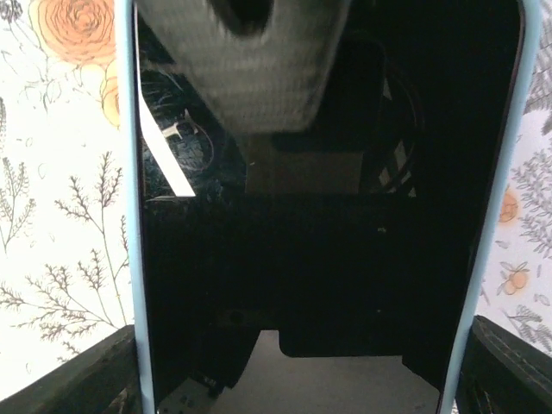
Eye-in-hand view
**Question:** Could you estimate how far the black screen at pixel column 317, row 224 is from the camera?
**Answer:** around 7.8 cm

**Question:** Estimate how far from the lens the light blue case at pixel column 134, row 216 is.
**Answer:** around 7.9 cm

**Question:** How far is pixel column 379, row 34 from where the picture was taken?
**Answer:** around 6.9 cm

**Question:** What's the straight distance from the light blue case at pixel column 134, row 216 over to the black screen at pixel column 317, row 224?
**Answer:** around 3.9 cm

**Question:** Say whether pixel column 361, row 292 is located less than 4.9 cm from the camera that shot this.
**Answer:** nope

